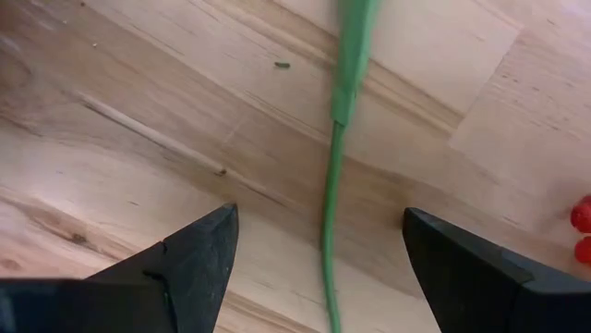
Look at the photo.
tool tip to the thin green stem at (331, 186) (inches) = 0.5
